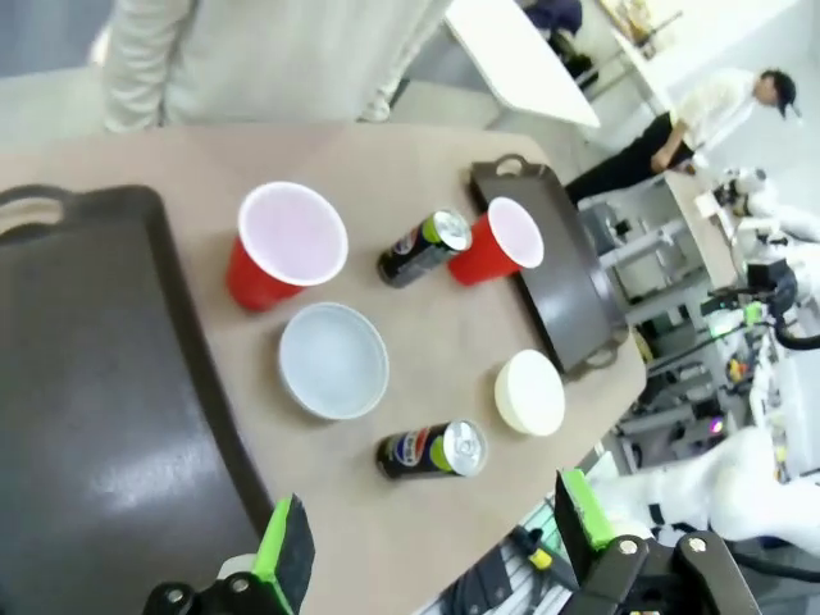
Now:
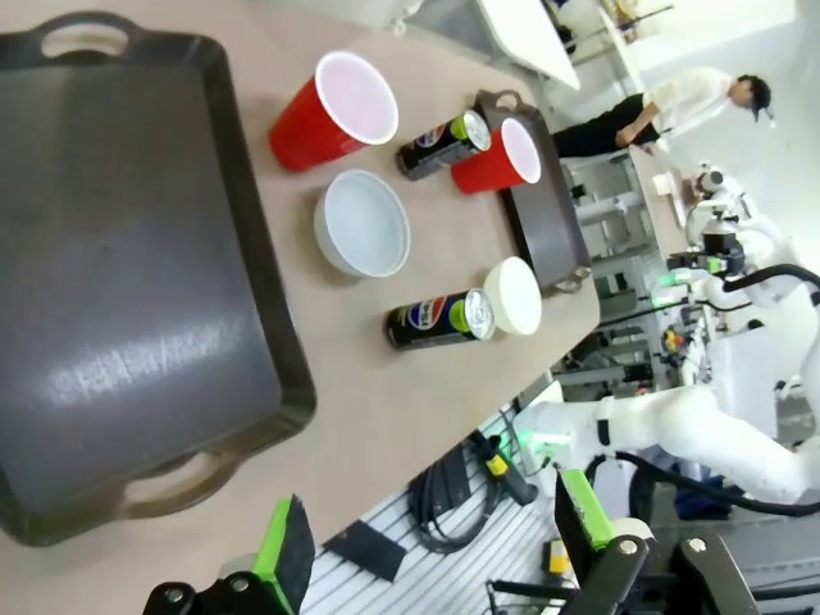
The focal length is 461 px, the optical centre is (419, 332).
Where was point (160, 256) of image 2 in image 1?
[124, 429]
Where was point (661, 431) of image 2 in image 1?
[711, 509]
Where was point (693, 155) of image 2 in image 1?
[735, 164]
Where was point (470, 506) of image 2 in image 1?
[514, 602]
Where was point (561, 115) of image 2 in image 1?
[597, 147]
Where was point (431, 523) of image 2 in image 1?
out of view
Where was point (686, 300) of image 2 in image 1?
[744, 324]
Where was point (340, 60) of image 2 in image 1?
[269, 195]
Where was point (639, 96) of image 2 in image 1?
[667, 115]
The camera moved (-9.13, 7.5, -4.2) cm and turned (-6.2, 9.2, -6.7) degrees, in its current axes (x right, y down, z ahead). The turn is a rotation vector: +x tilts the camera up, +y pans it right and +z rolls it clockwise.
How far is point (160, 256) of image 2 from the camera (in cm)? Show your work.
In image 1: (124, 429)
Lens distortion: too large to triangulate
Depth ~ 32.5 cm
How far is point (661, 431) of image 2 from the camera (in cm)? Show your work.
In image 1: (711, 509)
Lens distortion: too large to triangulate
Depth ~ 69.8 cm
